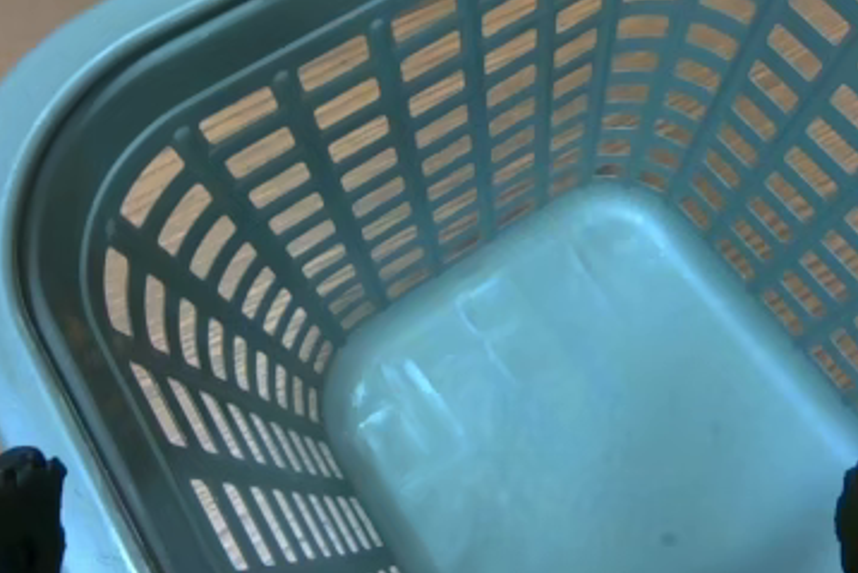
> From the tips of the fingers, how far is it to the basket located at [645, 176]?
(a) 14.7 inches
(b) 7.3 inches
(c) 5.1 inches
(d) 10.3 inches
a
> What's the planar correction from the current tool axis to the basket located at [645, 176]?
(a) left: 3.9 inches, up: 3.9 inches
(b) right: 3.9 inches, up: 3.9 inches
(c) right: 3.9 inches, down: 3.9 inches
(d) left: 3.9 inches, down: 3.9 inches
c
